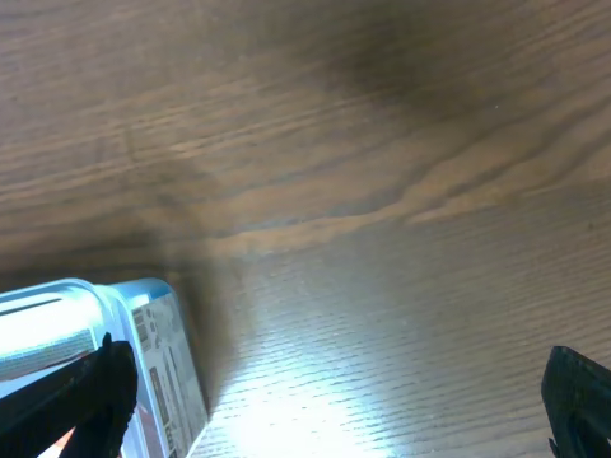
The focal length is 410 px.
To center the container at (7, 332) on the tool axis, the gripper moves 17.7 cm left and 7.1 cm down.
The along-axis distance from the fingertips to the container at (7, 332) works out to 10.2 cm.
